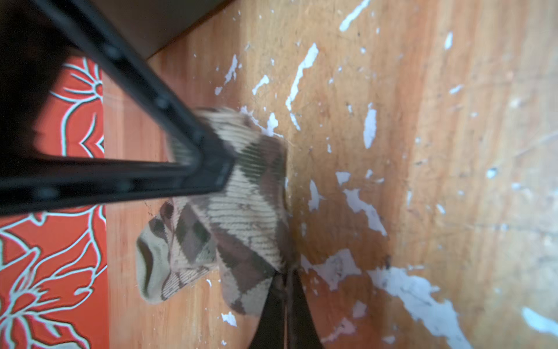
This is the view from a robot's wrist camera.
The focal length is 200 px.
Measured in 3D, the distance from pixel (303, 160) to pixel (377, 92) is 4 centimeters.
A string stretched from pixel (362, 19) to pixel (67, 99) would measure 60 centimeters.
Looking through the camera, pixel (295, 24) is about 10 centimeters away.
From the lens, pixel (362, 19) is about 8 centimeters away.
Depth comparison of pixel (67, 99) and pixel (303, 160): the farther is pixel (67, 99).
